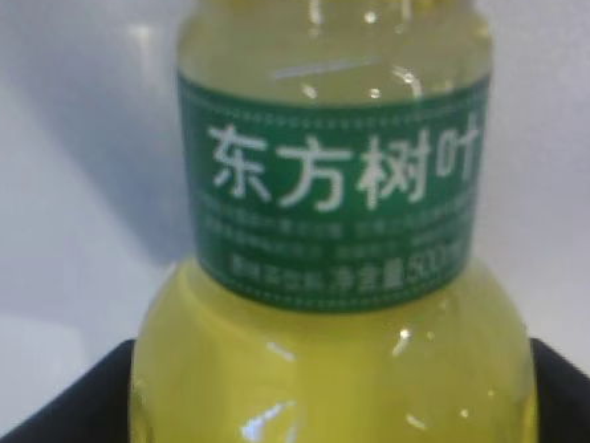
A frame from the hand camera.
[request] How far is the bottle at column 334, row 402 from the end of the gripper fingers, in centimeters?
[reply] Estimated at 4.0 cm.
